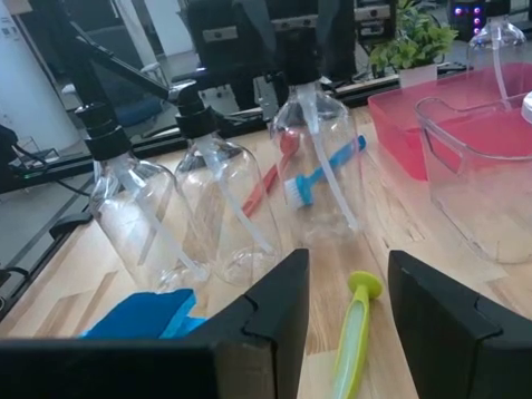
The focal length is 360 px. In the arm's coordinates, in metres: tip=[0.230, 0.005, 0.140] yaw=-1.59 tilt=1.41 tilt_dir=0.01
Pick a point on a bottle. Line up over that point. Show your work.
Bottle: at (317, 167)
Spot straight below the gripper: below the image
Error right in the image ≈ -0.017 m
Error up in the image ≈ 0.213 m
Image right, in the arm's axes = (cos(yaw), sin(yaw)) = (cos(-1.59), sin(-1.59)) = (-0.019, -1.000)
Image up, in the arm's axes = (-sin(yaw), cos(yaw)) = (1.000, -0.019)
Move = error right · image right + error up · image up = -0.017 · (-0.019, -1.000) + 0.213 · (1.000, -0.019) = (0.213, 0.013) m
New position = tip + move = (0.230, 0.005) + (0.213, 0.013) = (0.443, 0.018) m
Length of the move = √(0.213² + 0.013²) = 0.213 m
Lined up already (within 0.02 m)? 0.213 ≥ 0.02, so no
